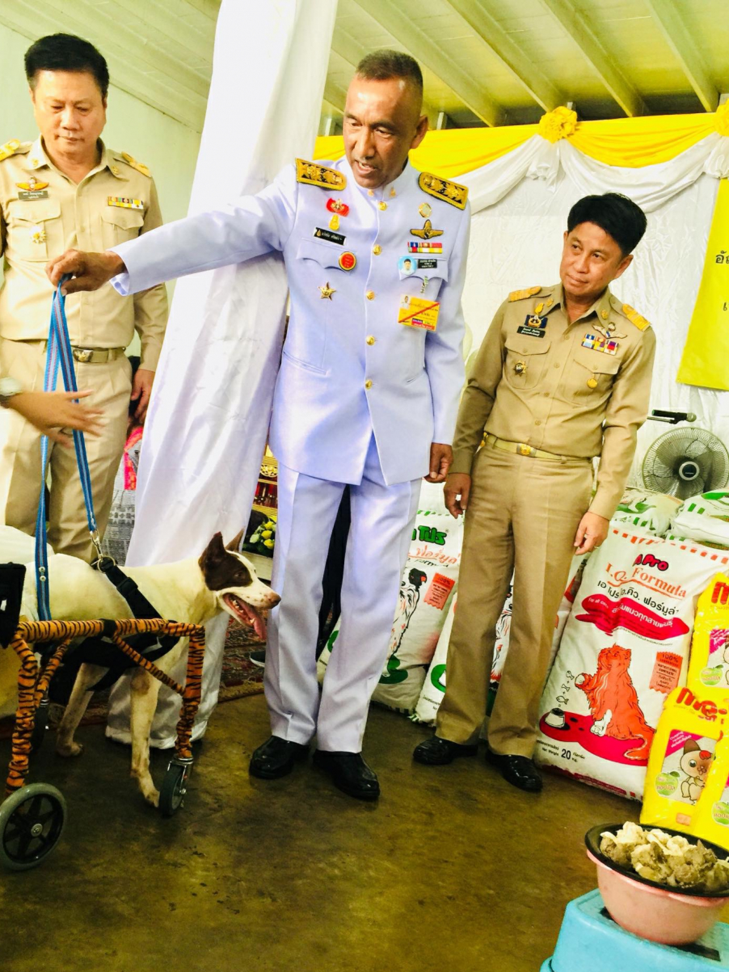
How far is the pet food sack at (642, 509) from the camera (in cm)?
337.3
